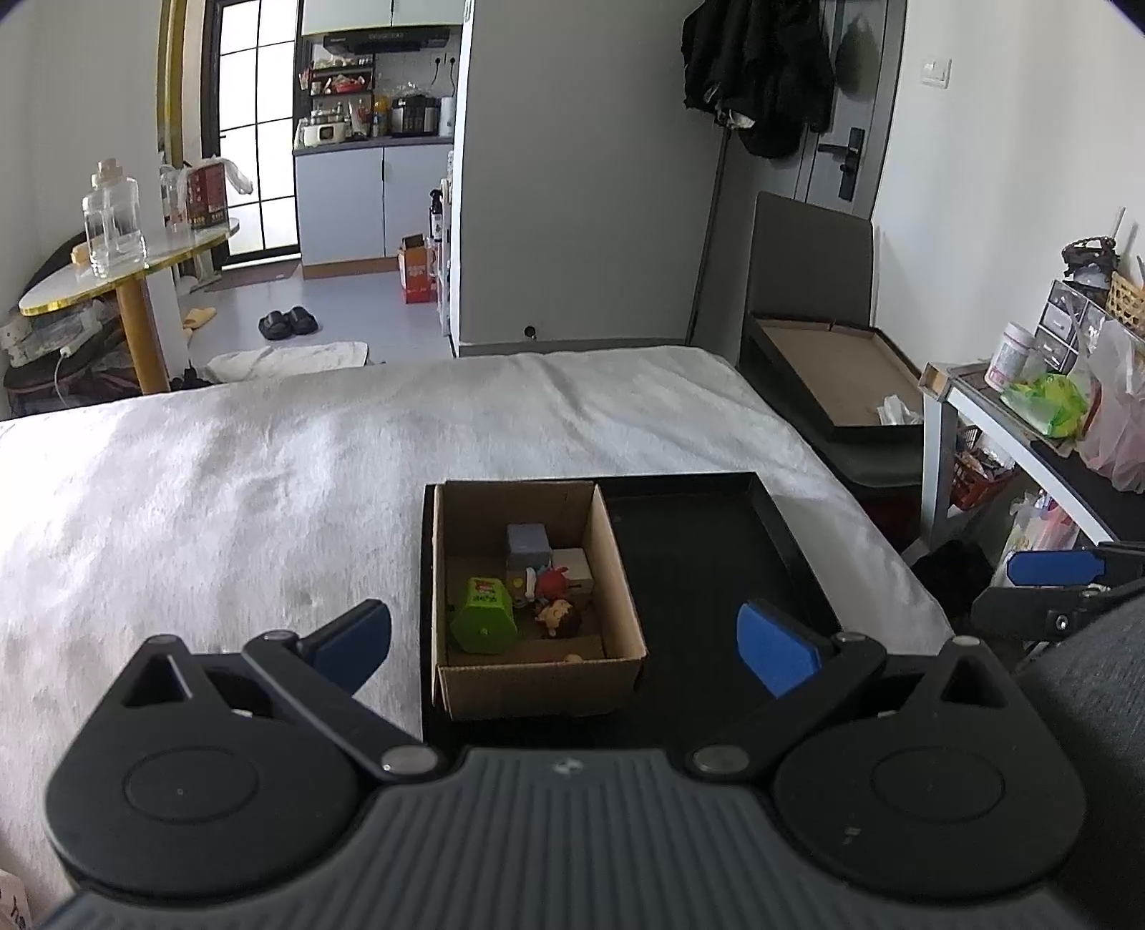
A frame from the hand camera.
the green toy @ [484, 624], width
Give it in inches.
Around 1.8 in.
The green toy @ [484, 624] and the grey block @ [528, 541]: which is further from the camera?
The grey block.
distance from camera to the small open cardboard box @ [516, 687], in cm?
Around 34.5 cm.
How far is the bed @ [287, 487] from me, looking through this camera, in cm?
Around 57.5 cm.
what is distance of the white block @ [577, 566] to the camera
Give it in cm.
Around 47.6 cm.
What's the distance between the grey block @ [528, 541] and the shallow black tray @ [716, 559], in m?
Around 0.206 m.
